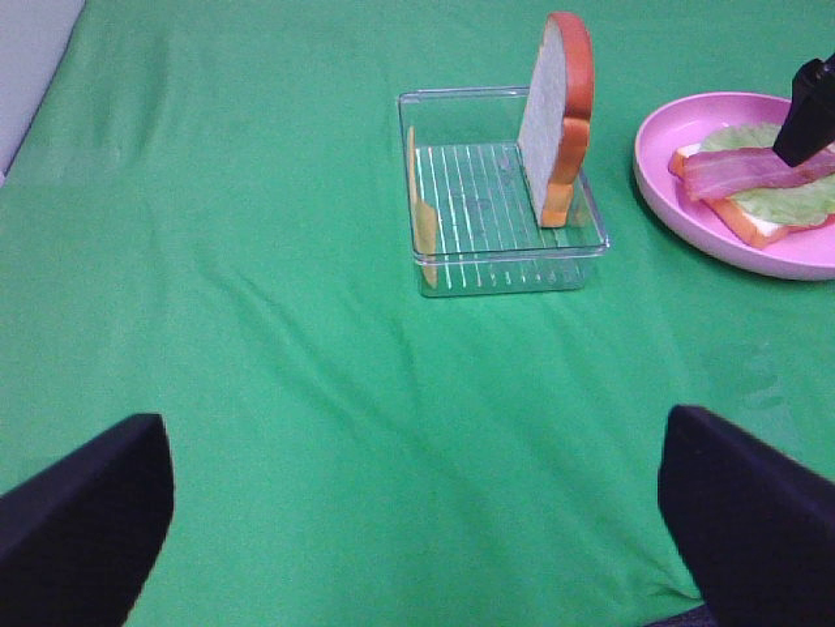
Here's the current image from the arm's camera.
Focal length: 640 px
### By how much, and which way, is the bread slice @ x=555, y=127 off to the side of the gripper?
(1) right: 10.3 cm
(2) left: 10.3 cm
1

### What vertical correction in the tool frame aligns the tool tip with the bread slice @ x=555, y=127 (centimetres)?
up: 1.5 cm

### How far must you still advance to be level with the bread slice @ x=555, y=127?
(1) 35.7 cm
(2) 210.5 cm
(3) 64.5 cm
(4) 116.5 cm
1

